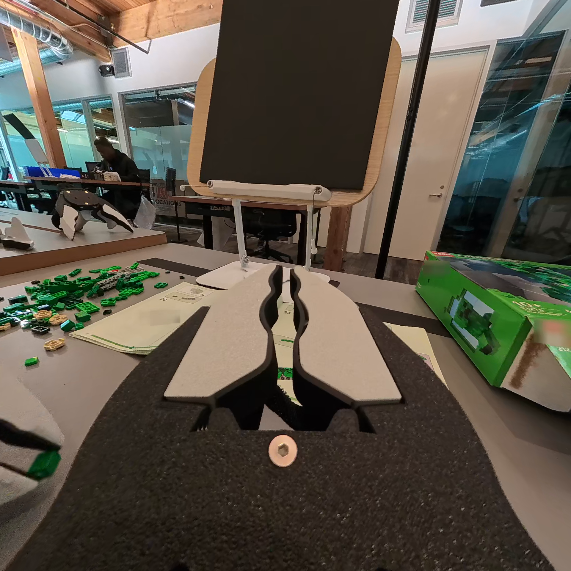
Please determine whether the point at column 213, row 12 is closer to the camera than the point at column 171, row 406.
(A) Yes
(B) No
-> (B) No
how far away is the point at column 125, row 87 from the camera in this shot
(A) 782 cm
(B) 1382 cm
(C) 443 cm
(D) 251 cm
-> (C) 443 cm
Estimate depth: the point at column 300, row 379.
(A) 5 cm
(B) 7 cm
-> (B) 7 cm
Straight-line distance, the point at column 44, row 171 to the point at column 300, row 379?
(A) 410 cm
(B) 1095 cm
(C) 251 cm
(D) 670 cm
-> (A) 410 cm
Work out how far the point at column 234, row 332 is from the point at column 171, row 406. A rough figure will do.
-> 3 cm
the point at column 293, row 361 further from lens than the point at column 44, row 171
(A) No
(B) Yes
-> (A) No
